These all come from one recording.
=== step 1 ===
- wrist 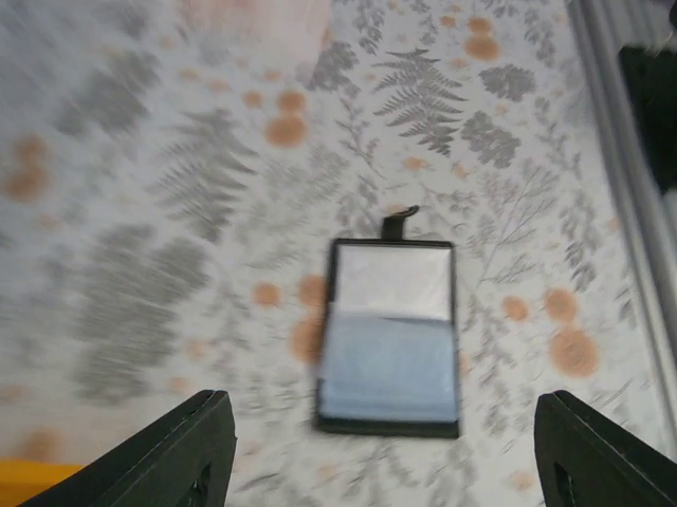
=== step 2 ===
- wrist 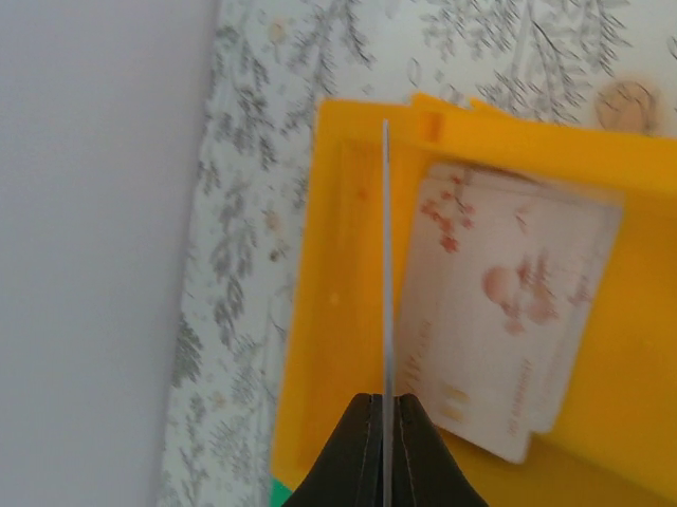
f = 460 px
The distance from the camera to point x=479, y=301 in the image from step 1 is thirty-seven centimetres.
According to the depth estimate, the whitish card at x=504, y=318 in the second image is fourteen centimetres from the camera.
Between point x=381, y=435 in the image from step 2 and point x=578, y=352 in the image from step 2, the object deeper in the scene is point x=578, y=352 in the image from step 2.
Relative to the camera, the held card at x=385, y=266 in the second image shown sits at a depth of fifteen centimetres.
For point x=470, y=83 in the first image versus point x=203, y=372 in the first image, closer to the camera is point x=203, y=372 in the first image.
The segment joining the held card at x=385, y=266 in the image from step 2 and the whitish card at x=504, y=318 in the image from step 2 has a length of four centimetres.
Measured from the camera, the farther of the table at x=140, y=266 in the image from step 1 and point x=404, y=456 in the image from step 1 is the table at x=140, y=266 in the image from step 1.
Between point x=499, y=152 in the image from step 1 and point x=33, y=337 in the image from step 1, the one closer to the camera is point x=33, y=337 in the image from step 1.
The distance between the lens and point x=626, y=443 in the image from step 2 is fifteen centimetres.
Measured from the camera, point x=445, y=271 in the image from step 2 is fifteen centimetres away.
